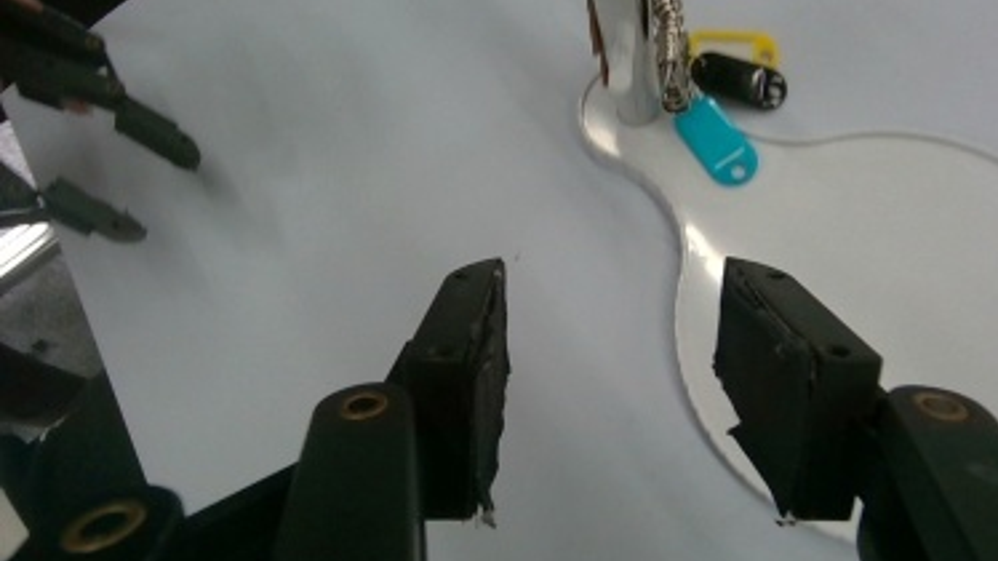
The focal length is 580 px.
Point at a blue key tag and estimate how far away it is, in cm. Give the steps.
Pixel: (719, 140)
Opposite edges: (689, 110), (748, 180)
Span in the image = √((748 − 689)² + (180 − 110)²) = 92 px
Actual span ≈ 4.3 cm
Distance from the camera = focal length × actual span ÷ span in the image = 580 × 4.3 ÷ 92 = 27.1 cm
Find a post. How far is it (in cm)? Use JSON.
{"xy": [620, 22], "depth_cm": 20.9}
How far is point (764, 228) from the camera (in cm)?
25.2
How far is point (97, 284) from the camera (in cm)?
33.7
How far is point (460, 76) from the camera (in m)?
0.319
